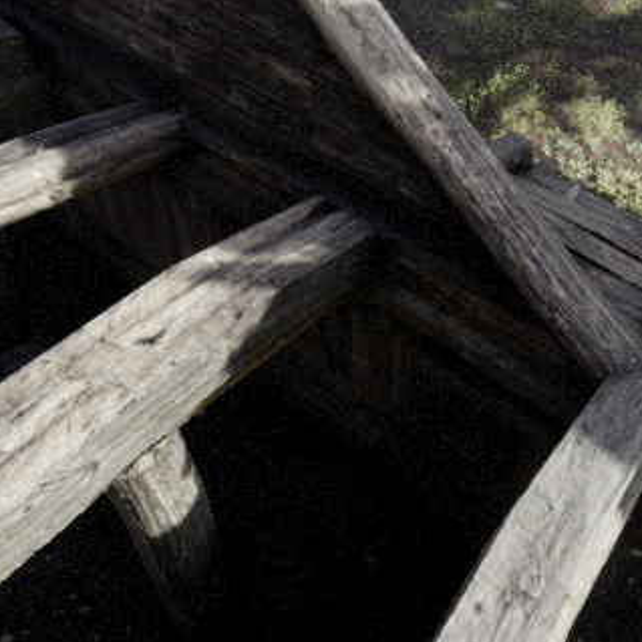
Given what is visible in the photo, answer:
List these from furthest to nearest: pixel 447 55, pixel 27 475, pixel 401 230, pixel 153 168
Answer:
pixel 447 55 > pixel 153 168 > pixel 401 230 > pixel 27 475

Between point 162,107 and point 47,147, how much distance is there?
3.35 feet

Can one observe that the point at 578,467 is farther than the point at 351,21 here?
No

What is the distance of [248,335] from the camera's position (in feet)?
13.6

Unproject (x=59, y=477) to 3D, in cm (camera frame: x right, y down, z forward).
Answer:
(-121, 70, 344)

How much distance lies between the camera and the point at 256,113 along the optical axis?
5.11 m

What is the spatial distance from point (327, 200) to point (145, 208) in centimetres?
327

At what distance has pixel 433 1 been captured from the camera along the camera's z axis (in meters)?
14.2

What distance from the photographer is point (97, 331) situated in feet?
12.8

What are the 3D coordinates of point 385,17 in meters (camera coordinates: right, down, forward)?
(0.42, -2.03, 4.02)

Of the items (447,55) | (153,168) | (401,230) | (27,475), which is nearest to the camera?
(27,475)

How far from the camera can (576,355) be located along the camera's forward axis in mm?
3932

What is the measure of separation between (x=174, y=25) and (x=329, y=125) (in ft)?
5.63

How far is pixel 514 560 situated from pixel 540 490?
1.36 feet

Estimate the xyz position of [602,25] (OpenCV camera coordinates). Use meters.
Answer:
(6.84, -7.21, 14.00)

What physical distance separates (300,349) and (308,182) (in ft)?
7.65

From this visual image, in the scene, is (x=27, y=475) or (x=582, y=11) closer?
(x=27, y=475)

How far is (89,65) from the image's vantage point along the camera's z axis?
609cm

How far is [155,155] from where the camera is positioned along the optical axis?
5556mm

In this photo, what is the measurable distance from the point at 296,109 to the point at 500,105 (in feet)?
27.0

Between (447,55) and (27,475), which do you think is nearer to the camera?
(27,475)

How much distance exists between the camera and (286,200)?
5.22m

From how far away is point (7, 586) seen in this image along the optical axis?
7.65 meters
